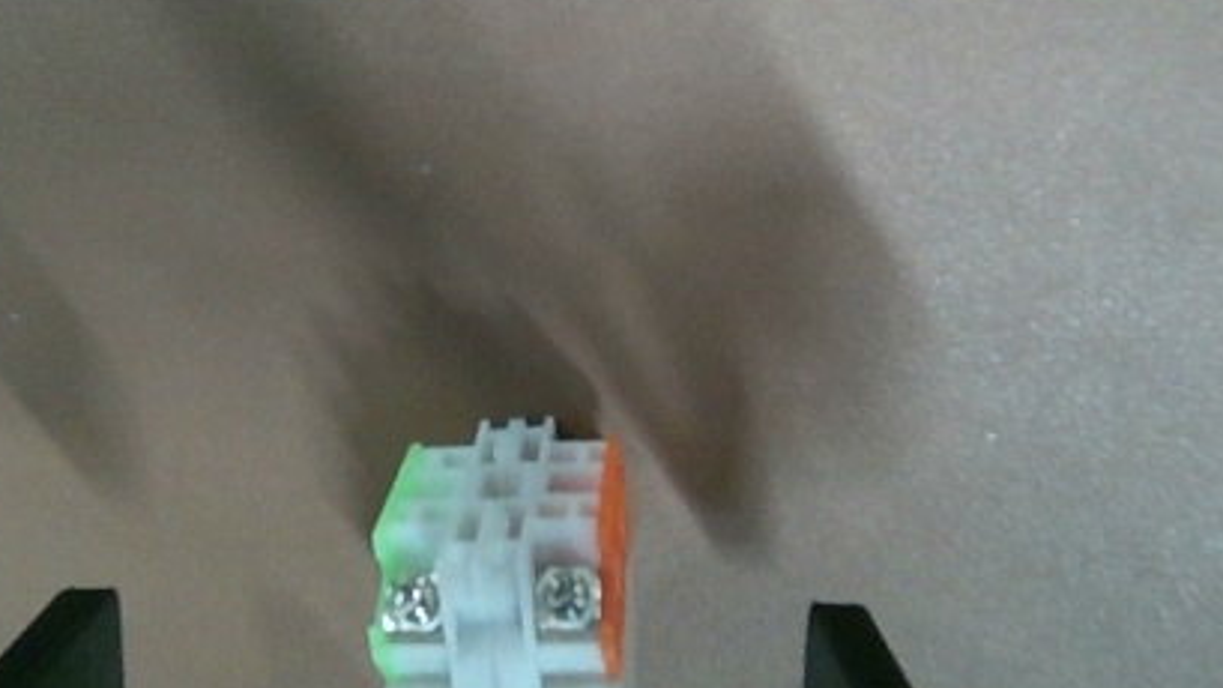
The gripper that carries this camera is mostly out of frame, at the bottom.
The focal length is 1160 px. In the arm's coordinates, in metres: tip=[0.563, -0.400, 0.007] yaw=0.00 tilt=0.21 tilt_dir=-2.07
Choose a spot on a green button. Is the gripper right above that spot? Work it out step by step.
Green button: pixel (506, 653)
Going straight down, the gripper lands at: (466, 669)
Gap right in the image ≈ 0.009 m
Gap up in the image ≈ 0.019 m
Image right, in the arm's axes = (cos(yaw), sin(yaw)) = (cos(0.00), sin(0.00)) = (1.000, 0.000)
Image up, in the arm's axes = (-sin(yaw), cos(yaw)) = (0.000, 1.000)
Move = gap right * image right + gap up * image up = 0.009 * (1.000, 0.000) + 0.019 * (0.000, 1.000) = (0.009, 0.019) m
Target = tip + move = (0.563, -0.400) + (0.009, 0.019) = (0.572, -0.381) m
Distance to move = sqrt(0.009^2 + 0.019^2) = 0.021 m
Lined up (within 0.02 m)? 0.021 >= 0.02, so no
